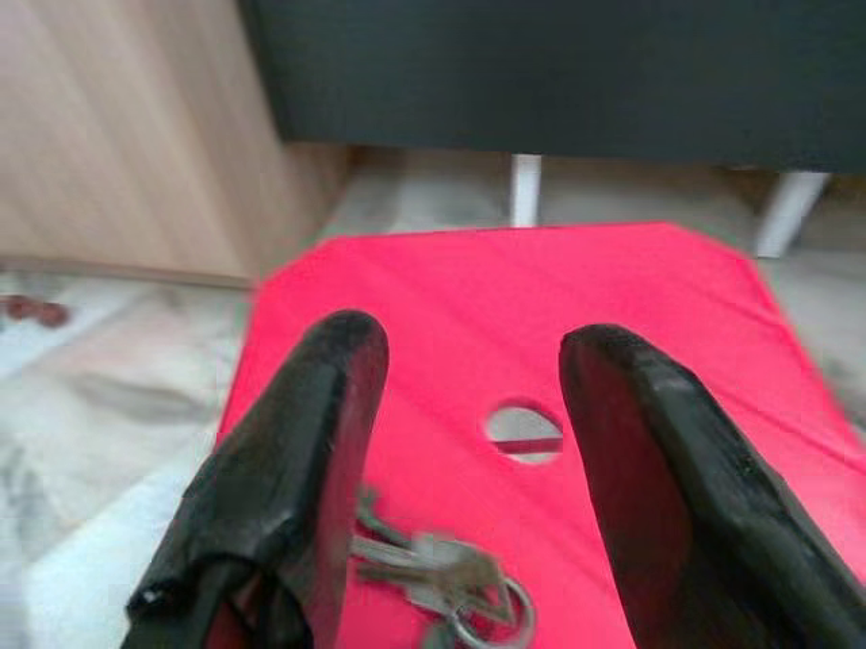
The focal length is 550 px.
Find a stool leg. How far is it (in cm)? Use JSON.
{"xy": [799, 189], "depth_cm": 77.9}
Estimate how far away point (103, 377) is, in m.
0.801
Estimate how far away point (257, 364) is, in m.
0.254
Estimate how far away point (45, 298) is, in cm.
91.1
